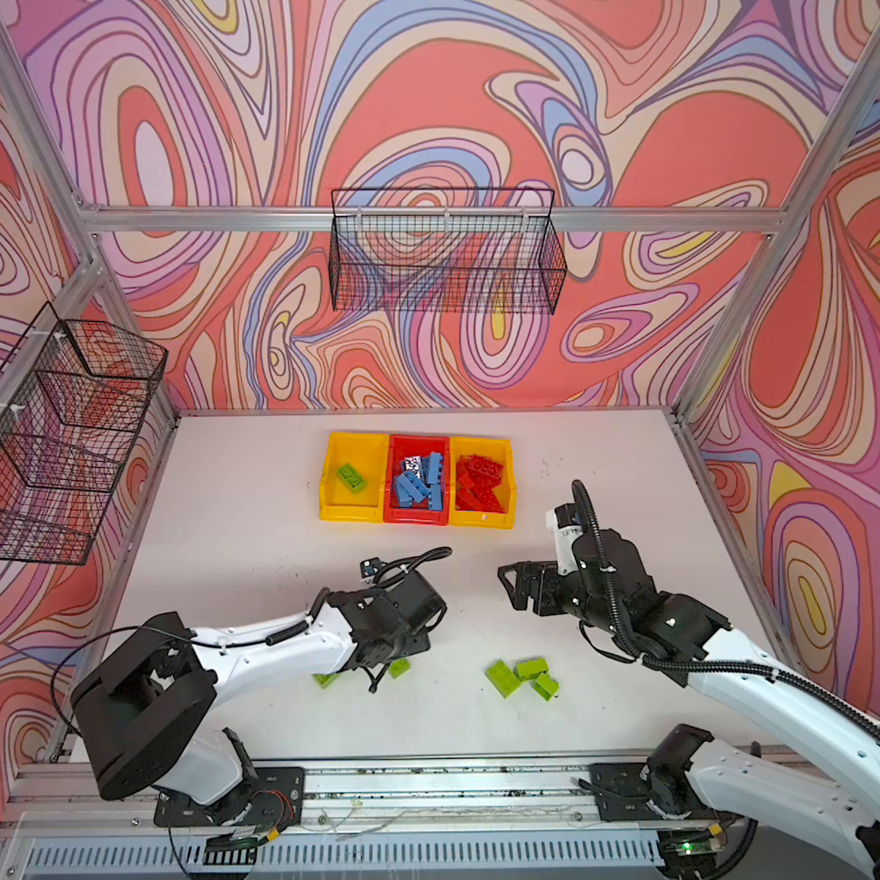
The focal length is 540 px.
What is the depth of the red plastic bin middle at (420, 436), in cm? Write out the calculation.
Physical size ≈ 11.9 cm
Edges: (391, 435), (449, 437)
Size in pixels = √((449 − 391)² + (437 − 435)²) = 58 px
Distance = focal length × physical size / size in pixels = 540 × 11.9 / 58 = 110.8 cm
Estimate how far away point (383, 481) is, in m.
1.017
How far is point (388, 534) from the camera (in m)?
1.008
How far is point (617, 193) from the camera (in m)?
0.930
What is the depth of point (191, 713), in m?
0.425
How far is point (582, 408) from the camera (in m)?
1.293
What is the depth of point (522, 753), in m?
0.797
